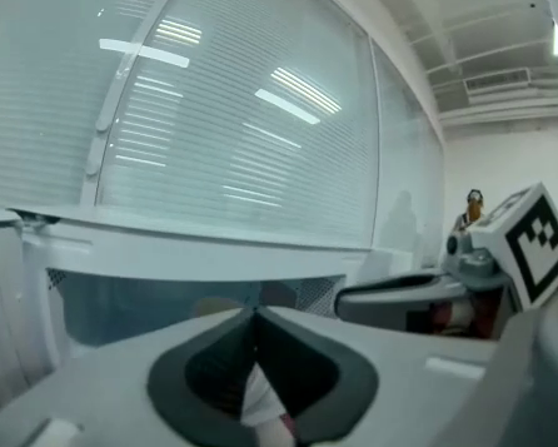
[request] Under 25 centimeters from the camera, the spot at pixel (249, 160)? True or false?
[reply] False
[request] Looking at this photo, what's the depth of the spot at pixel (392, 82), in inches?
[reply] 51.8 inches
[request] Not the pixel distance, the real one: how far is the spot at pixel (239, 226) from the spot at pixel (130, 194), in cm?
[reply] 33.2 centimeters
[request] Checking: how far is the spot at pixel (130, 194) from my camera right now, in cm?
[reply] 38.4 centimeters
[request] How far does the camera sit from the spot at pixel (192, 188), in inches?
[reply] 19.1 inches
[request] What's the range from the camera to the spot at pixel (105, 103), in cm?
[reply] 30.6 centimeters
